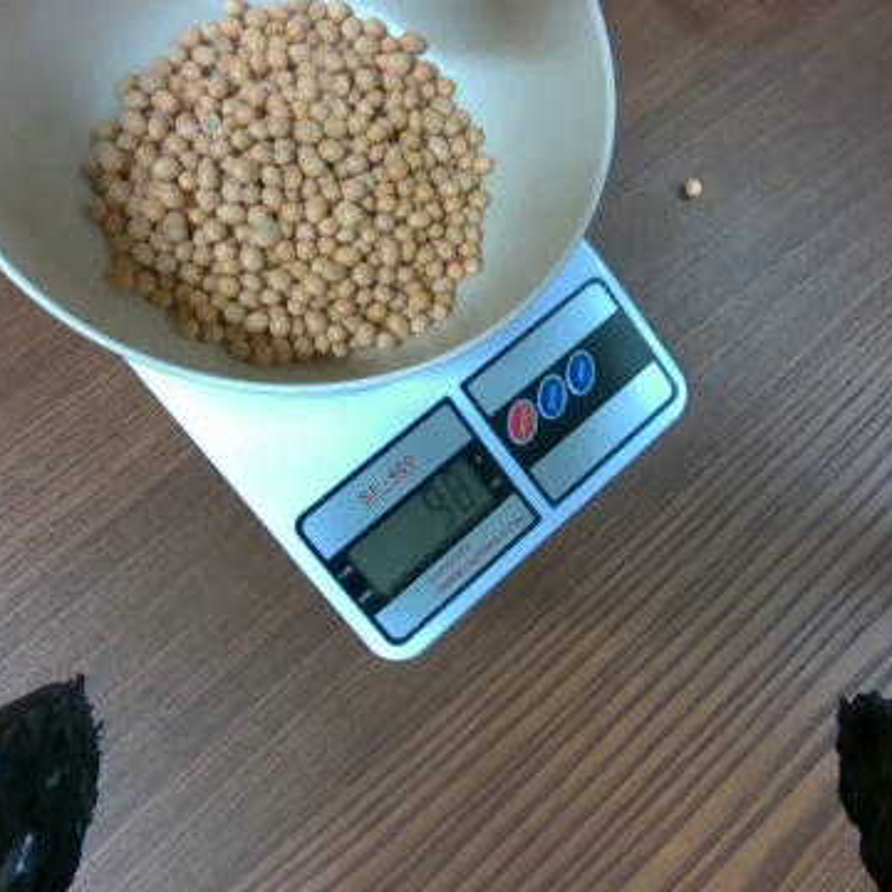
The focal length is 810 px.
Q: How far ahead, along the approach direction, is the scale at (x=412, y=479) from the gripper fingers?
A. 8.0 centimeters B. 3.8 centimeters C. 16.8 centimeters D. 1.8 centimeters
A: C
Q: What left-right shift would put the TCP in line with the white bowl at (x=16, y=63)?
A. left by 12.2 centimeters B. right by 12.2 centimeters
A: A
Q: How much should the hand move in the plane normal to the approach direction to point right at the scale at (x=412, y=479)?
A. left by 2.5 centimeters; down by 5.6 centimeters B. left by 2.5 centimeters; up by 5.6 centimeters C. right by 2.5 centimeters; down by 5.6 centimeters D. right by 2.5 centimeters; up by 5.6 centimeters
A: A
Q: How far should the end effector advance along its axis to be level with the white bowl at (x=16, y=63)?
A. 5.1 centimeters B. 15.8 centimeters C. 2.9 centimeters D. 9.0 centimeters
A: B
